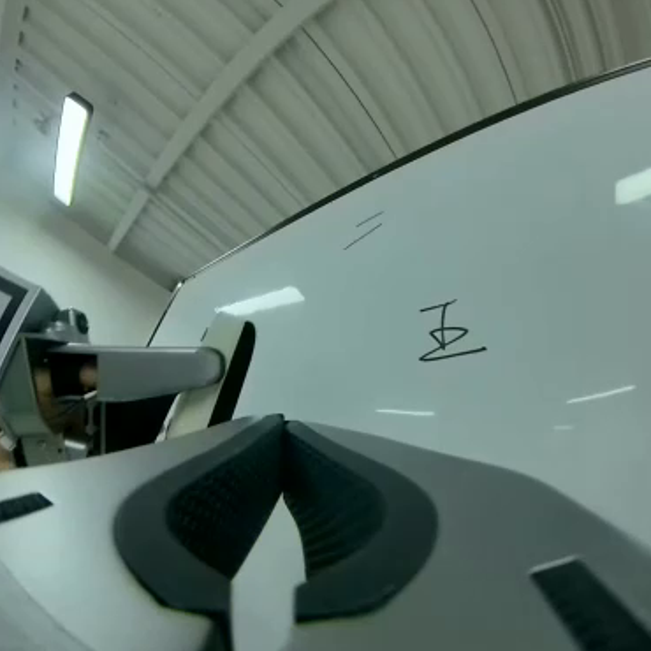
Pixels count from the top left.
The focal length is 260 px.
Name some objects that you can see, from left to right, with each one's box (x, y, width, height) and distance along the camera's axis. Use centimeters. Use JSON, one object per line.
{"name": "fluorescent ceiling light", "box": [53, 93, 38, 113], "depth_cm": 110.4}
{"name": "fluorescent ceiling light", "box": [215, 287, 89, 30], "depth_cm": 34.1}

